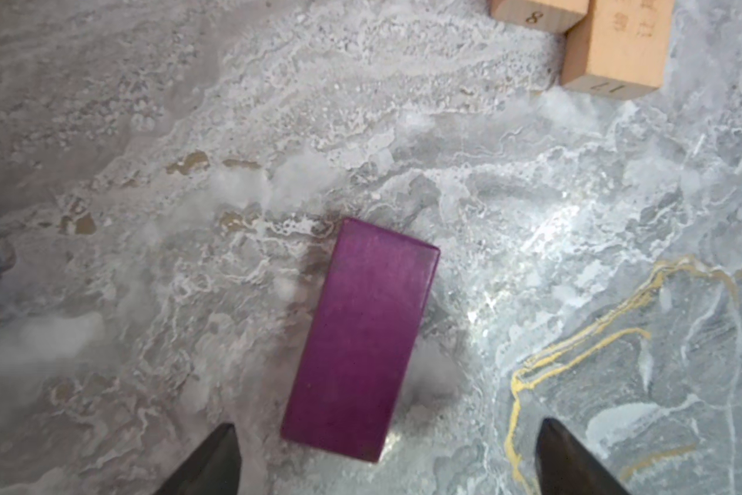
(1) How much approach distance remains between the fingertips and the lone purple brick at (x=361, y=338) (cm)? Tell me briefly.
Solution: The axial distance from the jaws to the lone purple brick at (x=361, y=338) is 2.0 centimeters.
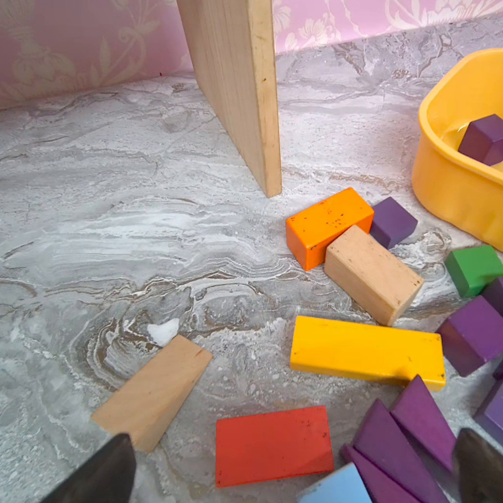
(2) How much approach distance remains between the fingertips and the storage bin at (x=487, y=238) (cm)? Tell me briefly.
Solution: The axial distance from the jaws to the storage bin at (x=487, y=238) is 16.0 centimeters.
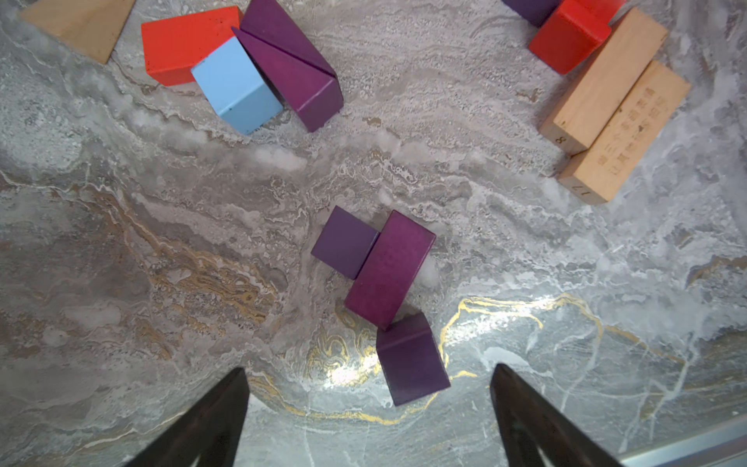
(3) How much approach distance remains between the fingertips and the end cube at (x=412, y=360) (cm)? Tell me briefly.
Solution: The axial distance from the jaws to the end cube at (x=412, y=360) is 2.8 centimeters.
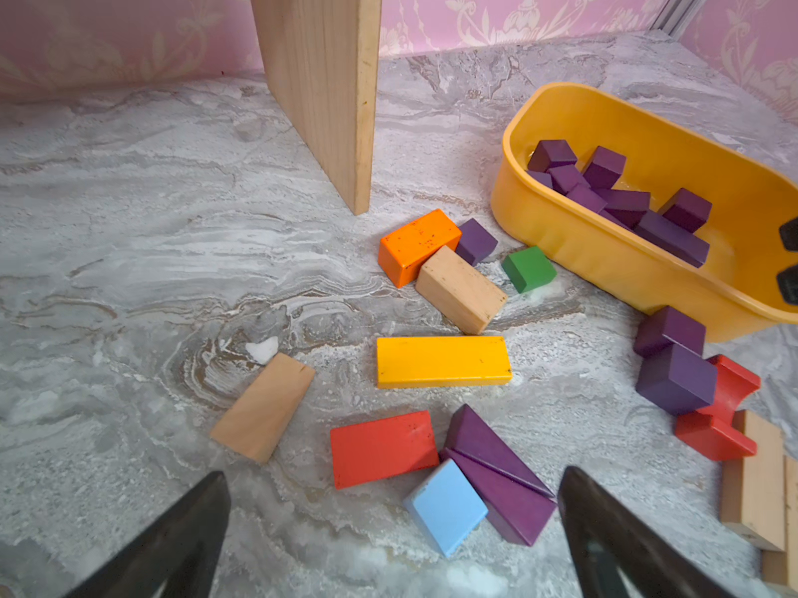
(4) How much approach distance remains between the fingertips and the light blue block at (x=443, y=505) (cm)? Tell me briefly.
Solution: The axial distance from the jaws to the light blue block at (x=443, y=505) is 4.5 centimeters.
